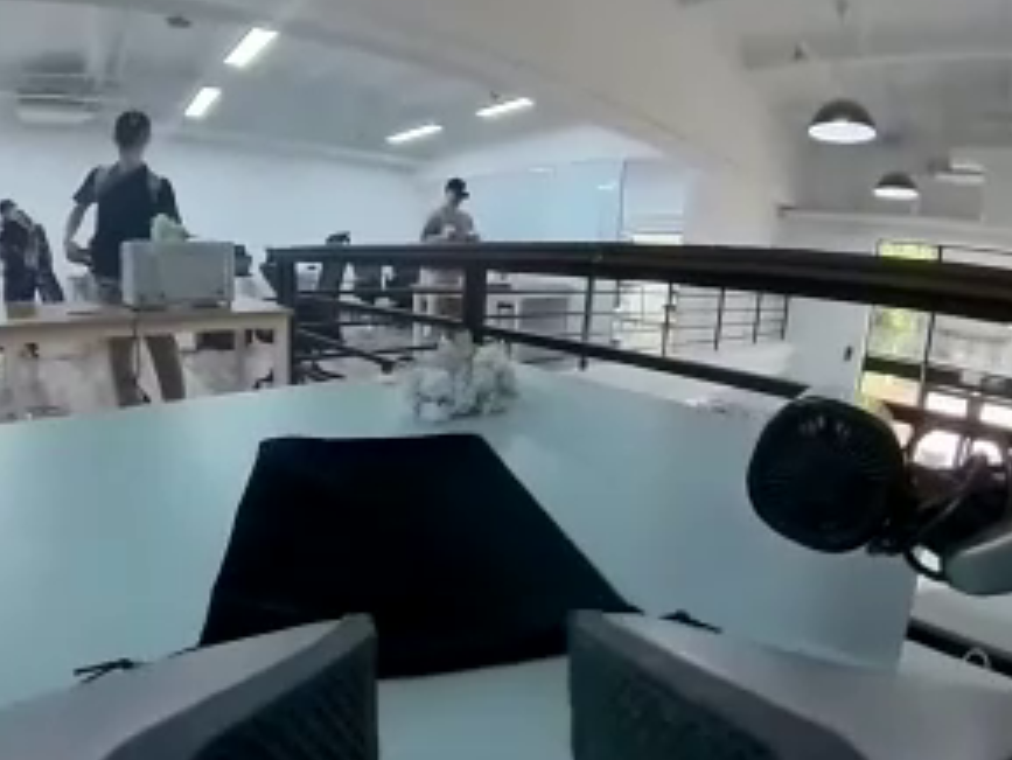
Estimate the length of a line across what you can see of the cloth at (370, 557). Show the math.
Real size ≈ 24.3 cm
Opposite edges: (227, 561), (581, 553)
Size in the image = √((581 - 227)² + (561 - 553)²) = 354 px
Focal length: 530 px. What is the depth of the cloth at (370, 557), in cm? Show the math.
Depth = focal length × real size / size in the image = 530 × 24.3 / 354 = 36.4 cm
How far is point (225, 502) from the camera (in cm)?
42.3
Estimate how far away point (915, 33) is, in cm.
339.8
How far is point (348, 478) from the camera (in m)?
0.462
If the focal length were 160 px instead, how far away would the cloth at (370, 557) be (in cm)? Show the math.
Depth = focal length × real size / size in the image = 160 × 24.3 / 354 = 11.0 cm
